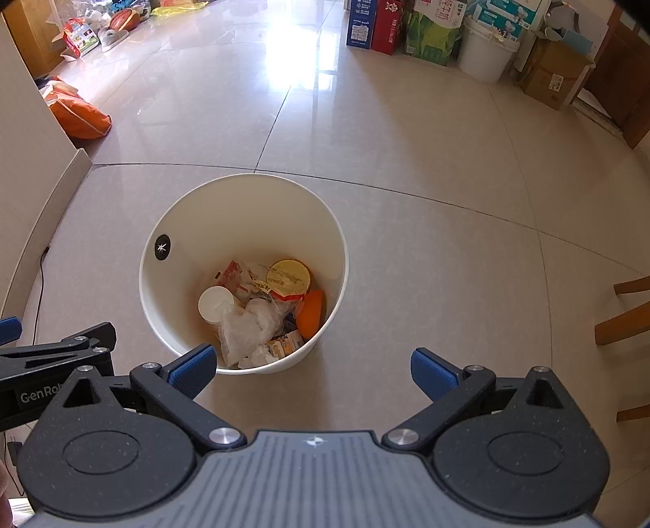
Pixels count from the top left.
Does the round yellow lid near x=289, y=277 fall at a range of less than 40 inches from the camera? Yes
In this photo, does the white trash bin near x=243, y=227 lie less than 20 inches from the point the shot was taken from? Yes
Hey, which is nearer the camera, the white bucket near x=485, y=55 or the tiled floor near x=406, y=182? tiled floor
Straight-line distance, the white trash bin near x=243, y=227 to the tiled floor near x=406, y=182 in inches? 15.4
